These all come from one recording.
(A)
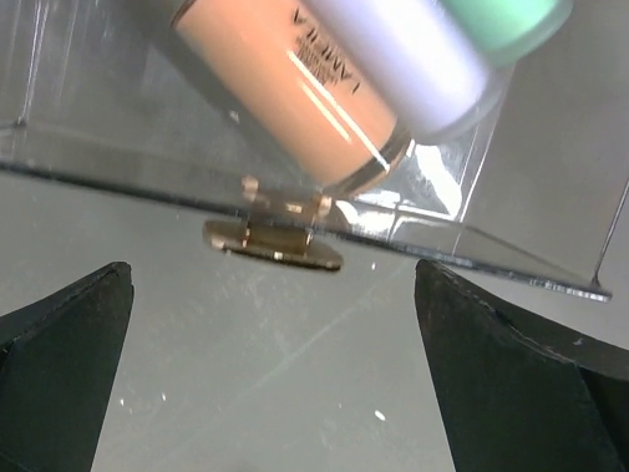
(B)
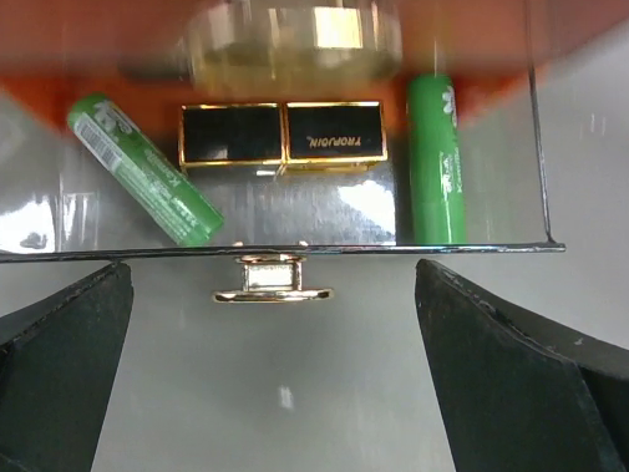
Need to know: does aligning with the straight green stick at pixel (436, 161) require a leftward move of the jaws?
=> No
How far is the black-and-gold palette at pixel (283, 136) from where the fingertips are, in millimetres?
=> 57 millimetres
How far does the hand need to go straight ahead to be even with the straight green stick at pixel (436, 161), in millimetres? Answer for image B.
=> 52 millimetres
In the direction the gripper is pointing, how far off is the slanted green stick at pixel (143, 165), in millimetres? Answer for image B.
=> 45 millimetres
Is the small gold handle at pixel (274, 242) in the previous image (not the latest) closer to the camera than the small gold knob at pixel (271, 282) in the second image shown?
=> Yes
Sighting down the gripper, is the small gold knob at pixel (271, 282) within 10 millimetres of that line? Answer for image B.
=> No
